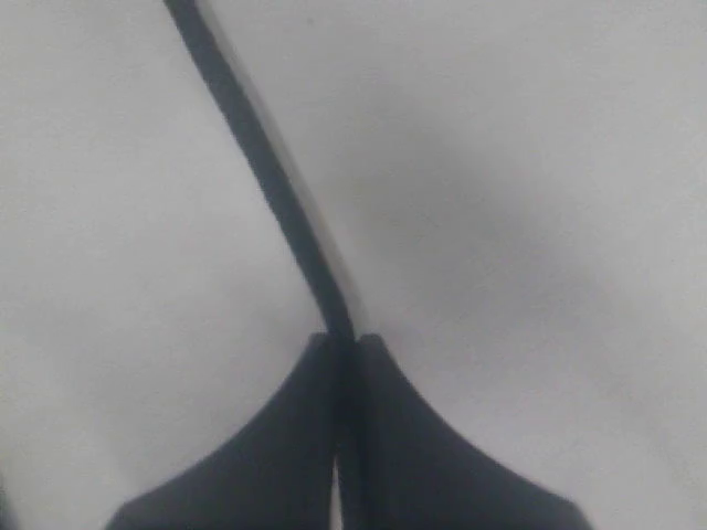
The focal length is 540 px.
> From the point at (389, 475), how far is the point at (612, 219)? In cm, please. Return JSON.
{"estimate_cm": 10.3}
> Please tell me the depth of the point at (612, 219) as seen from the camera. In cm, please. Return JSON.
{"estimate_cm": 14.0}
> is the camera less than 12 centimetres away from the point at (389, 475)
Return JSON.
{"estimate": true}
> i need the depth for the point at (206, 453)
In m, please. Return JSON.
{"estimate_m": 0.152}
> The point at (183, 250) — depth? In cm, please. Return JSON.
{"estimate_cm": 14.8}
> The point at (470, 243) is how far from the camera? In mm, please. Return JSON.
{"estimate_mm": 143}
